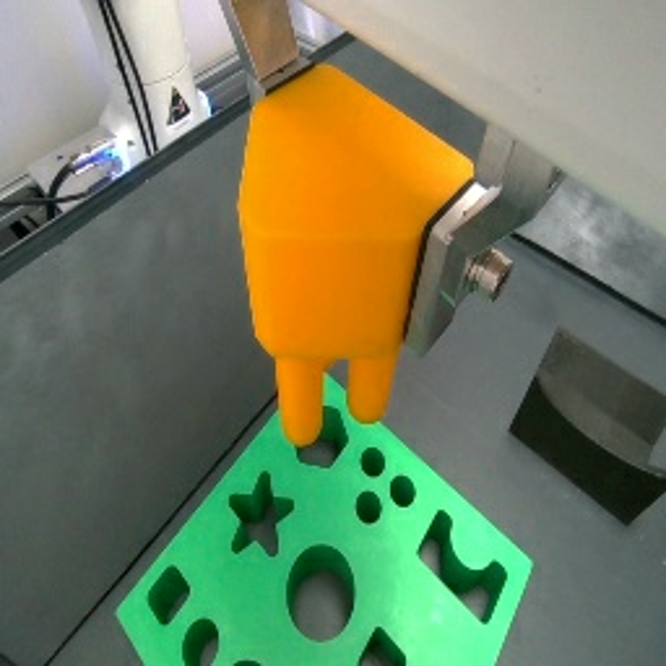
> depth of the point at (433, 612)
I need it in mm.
Approximately 302 millimetres.
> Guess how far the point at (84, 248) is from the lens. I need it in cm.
Approximately 35.1 centimetres.
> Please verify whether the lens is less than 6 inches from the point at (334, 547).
No.
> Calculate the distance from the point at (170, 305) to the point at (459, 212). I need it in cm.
Approximately 33.8 centimetres.
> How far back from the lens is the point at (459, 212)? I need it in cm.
Approximately 10.8 centimetres.
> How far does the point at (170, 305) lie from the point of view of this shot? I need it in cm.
Approximately 39.1 centimetres.
